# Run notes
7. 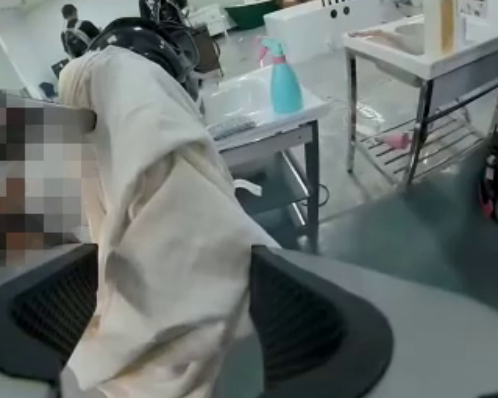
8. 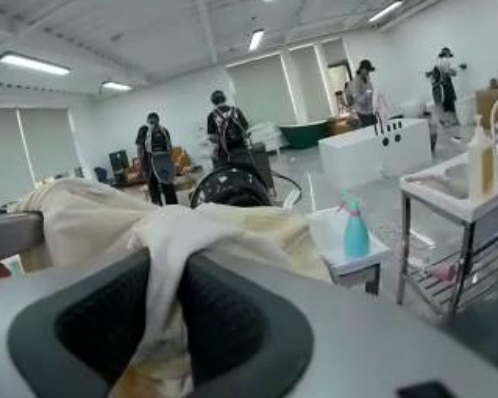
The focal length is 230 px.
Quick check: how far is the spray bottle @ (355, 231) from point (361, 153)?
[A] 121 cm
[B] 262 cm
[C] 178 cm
B
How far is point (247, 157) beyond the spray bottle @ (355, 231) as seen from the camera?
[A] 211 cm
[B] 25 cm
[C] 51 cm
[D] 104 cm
A
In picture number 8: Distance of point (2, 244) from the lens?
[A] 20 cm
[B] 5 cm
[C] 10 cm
C
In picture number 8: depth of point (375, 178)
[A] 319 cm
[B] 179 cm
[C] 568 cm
A
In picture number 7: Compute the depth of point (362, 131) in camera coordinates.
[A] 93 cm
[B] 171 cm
B
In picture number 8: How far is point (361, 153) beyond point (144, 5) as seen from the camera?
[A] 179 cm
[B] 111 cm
B
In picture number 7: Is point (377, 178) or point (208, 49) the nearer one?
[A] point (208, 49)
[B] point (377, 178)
B
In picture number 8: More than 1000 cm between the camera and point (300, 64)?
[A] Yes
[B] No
B
